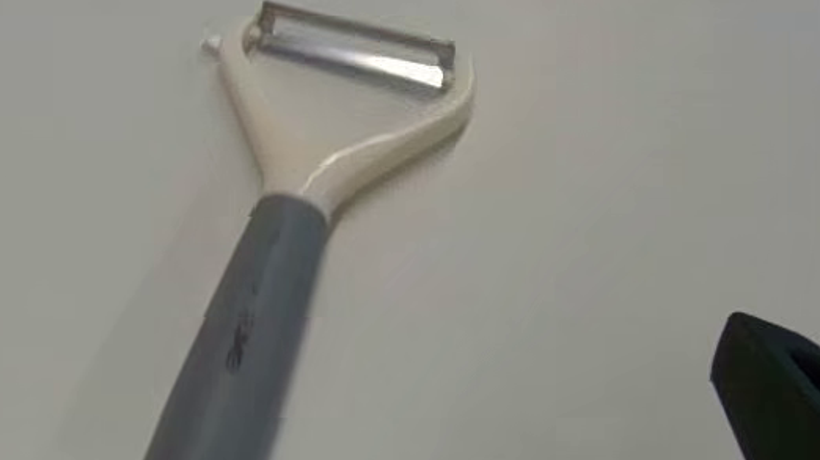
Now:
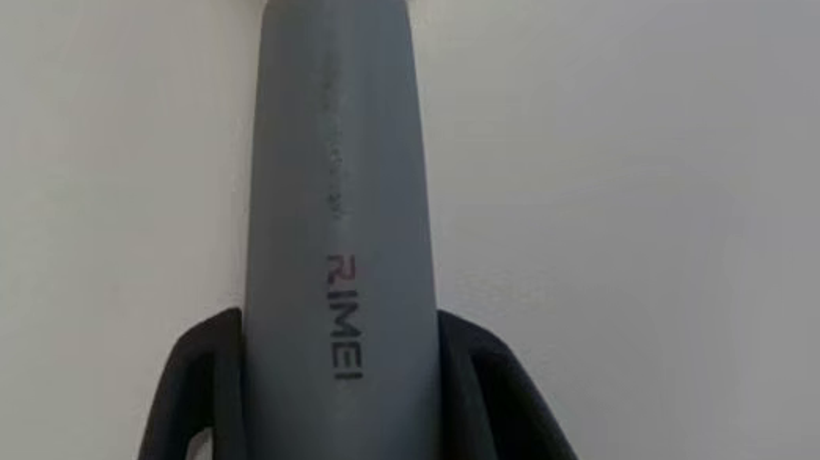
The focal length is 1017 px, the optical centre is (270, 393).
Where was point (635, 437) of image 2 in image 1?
[359, 443]
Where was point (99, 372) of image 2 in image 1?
[64, 391]
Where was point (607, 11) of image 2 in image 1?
[363, 218]
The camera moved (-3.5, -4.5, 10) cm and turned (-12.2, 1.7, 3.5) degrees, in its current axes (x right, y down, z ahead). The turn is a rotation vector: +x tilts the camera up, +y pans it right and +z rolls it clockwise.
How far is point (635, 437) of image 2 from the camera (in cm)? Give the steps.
Same point in image 1: (359, 443)
Lens distortion: small
Corrected for the turn = (359, 443) rotated by (12.2, -1.7, -3.5) degrees = (326, 220)
Parallax in x = 326 - 635 = -309 px
Pixels from centre = 326 - 270 = 56 px
Depth = (focal length × move right - pixels from centre × move ahead) / parallax = (1017 × (-3.5) - 56 × 10) / (-309) = (-3559.5 - 560) / (-309) = -4119.5 / (-309) = 13.3 cm
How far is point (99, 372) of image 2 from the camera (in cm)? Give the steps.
Same point in image 1: (64, 391)
Lens distortion: small
Corrected for the turn = (64, 391) rotated by (12.2, -1.7, -3.5) degrees = (21, 184)
Parallax in y = 184 - 372 = -188 px
Pixels from centre = 184 - 393 = -209 px
Depth = (focal length × move down - pixels from centre × move ahead) / parallax = (1017 × (-4.5) - (-209) × 10) / (-188) = (-4576.5 - (-2090)) / (-188) = -2486.5 / (-188) = 13.2 cm
